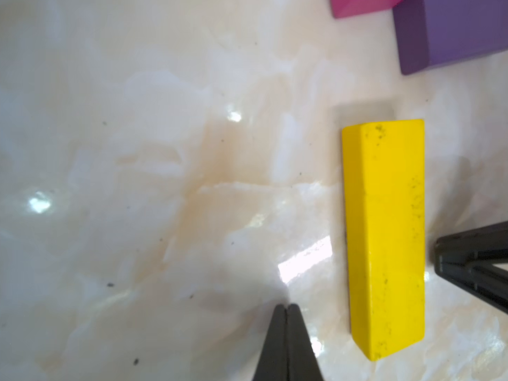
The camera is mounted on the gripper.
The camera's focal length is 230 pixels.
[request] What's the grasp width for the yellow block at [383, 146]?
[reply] roughly 3.2 cm
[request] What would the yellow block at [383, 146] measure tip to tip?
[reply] roughly 9.1 cm
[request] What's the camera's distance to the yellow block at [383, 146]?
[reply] roughly 8.6 cm
